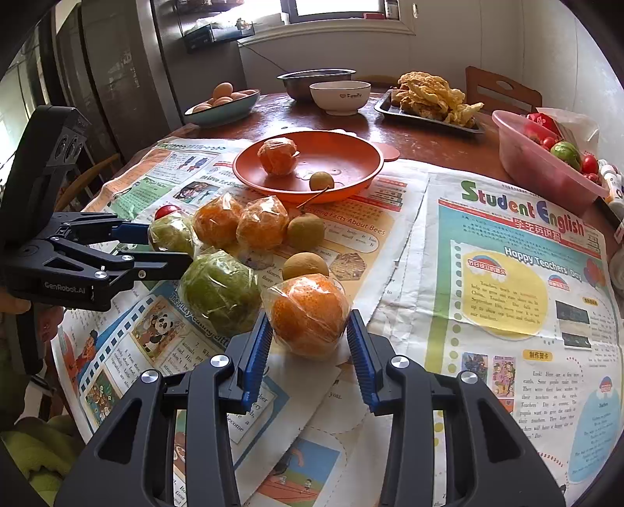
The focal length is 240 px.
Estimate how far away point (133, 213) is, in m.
0.248
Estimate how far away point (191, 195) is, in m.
0.249
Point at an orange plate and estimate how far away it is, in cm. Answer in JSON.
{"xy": [347, 157], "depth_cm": 24.4}
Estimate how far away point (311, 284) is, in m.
0.110
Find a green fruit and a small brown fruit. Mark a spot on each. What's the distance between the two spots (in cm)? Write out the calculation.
Green fruit: pixel (219, 289), depth: about 11.4 cm
Small brown fruit: pixel (304, 263), depth: about 13.6 cm
Offset in the image plane: about 4.4 cm
Depth offset = 13.6 - 11.4 = 2.2 cm
Straight-line distance = sqrt(offset in the image plane^2 + depth offset^2) = sqrt(4.4^2 + 2.2^2) = 4.9 cm
